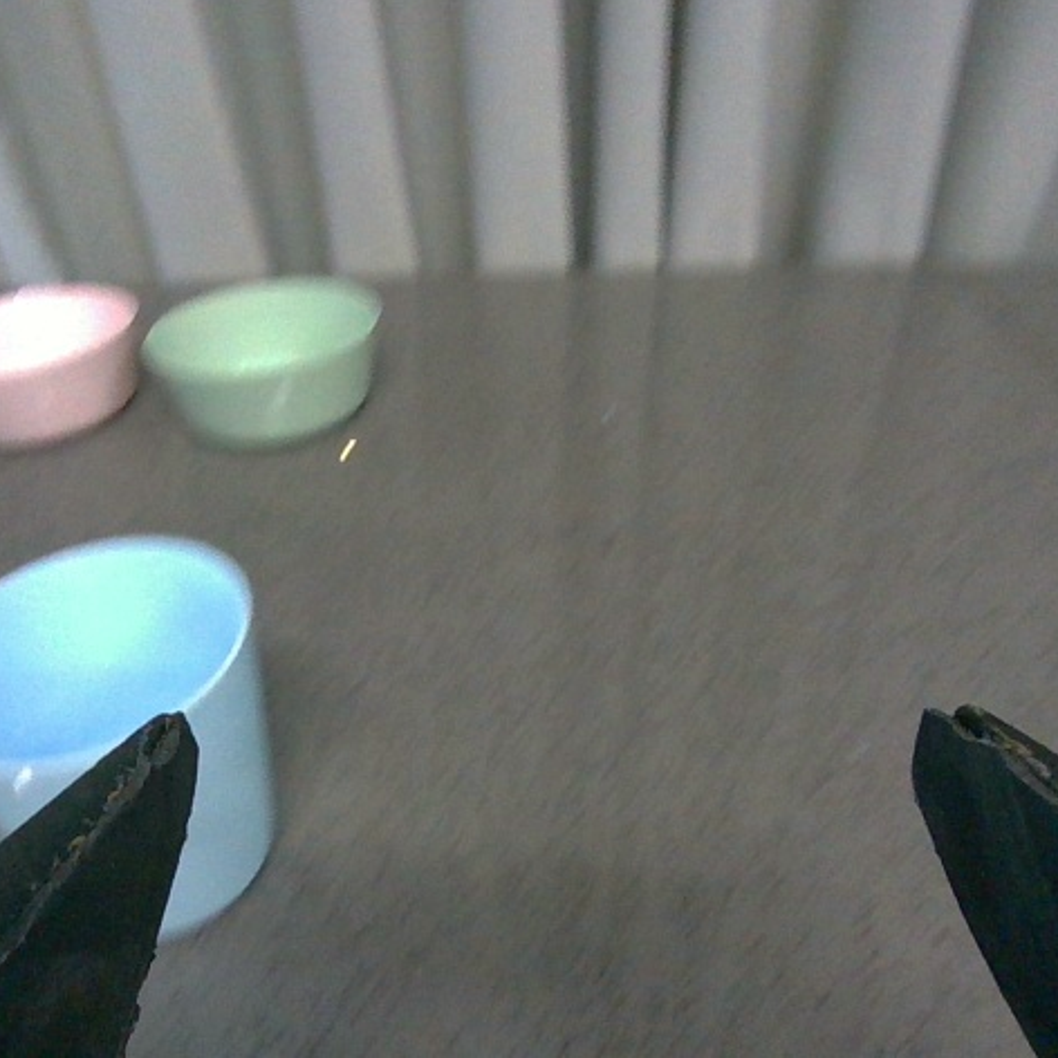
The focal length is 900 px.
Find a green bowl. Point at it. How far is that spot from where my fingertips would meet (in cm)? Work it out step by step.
Where the fingertips would meet: at (528, 731), depth ~ 10.0 cm
Green bowl: at (274, 395), depth ~ 43.6 cm
Forward = object depth - fingertip depth = 43.6 - 10.0 = 33.6 cm
Right of the fingertips ~ -9.7 cm
Down from the fingertips ~ -8.8 cm
Total distance = sqrt(forward**2 + right**2 + down**2) = sqrt(33.6**2 + (-9.7)**2 + (-8.8)**2) = 36.1 cm
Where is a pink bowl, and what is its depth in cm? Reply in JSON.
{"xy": [66, 375], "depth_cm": 45.7}
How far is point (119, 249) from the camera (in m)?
0.648
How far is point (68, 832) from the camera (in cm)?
7.7
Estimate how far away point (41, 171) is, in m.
0.630
